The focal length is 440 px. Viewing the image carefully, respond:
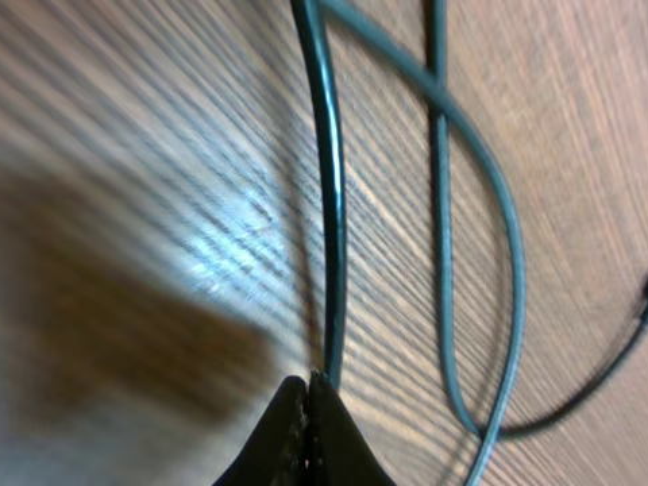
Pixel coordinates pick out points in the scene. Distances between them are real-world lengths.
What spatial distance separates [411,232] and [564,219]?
7.5 centimetres

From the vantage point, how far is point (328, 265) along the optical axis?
0.341ft

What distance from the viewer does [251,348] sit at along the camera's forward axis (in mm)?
106

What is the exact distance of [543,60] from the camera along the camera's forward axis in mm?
138

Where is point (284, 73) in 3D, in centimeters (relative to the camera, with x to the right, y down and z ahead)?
(-0.9, -3.7, 9.6)

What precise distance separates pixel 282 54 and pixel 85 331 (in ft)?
0.230

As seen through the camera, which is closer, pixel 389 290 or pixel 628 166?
pixel 389 290

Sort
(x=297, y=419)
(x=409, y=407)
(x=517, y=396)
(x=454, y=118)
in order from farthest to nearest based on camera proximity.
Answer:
(x=517, y=396) → (x=409, y=407) → (x=454, y=118) → (x=297, y=419)

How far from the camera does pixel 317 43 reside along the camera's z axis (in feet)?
0.295

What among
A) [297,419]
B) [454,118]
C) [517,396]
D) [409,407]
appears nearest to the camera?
[297,419]

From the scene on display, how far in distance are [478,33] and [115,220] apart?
0.348 feet

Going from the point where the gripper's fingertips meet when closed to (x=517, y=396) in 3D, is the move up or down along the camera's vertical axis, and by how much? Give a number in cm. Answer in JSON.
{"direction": "down", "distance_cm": 2.6}

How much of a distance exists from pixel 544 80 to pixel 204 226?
11.7cm

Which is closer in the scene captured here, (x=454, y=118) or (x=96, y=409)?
(x=96, y=409)

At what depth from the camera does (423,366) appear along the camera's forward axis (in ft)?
0.458

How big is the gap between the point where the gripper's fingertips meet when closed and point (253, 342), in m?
0.020

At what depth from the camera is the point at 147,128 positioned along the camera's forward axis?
0.084 metres

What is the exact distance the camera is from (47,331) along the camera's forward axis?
0.267 ft

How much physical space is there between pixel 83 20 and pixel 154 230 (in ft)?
0.129

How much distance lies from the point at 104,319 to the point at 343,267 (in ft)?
0.173

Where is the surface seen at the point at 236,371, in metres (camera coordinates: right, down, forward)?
(-0.021, 0.031, 0.105)

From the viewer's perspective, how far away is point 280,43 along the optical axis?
94 mm

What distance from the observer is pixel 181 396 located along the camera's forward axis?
3.88 inches

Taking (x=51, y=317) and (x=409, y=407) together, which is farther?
(x=409, y=407)

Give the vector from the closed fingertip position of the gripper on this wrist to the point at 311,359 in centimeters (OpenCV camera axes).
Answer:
(0.0, -0.3, 2.1)

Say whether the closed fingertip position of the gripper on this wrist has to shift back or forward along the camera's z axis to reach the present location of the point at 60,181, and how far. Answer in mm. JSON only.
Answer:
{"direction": "back", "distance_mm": 17}

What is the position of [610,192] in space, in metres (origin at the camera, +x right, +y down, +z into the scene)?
(0.113, -0.020, 0.175)
